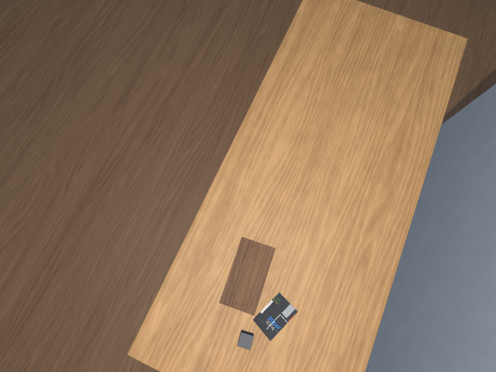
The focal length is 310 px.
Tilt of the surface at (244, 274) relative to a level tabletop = 0 degrees
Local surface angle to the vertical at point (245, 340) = 90 degrees
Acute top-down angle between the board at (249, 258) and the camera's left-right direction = 71 degrees
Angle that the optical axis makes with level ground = 75 degrees
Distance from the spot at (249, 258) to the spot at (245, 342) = 18.2 cm
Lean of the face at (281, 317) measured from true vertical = 64 degrees
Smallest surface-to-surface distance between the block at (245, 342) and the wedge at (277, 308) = 1.9 cm
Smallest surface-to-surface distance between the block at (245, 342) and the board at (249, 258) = 3.9 cm
